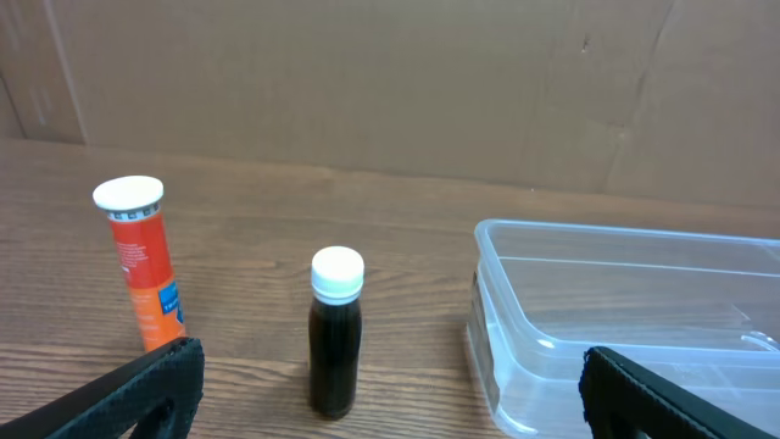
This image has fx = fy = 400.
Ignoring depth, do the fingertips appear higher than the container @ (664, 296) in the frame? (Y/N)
N.
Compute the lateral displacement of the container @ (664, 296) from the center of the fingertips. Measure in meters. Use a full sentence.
The lateral move that lines the hand up with the container @ (664, 296) is 0.245 m right.
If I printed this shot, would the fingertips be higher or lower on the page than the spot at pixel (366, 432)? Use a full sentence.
In the shot, the fingertips appear higher than the spot at pixel (366, 432).
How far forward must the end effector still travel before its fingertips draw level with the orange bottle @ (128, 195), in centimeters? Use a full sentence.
Ignoring sideways offset, the orange bottle @ (128, 195) is ahead of the fingertips along the tool axis by 13.3 cm.
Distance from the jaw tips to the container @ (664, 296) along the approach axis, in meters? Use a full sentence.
The remaining forward travel before the fingers are even with the container @ (664, 296) is 0.215 m.
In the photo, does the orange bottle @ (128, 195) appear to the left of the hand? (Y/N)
Y
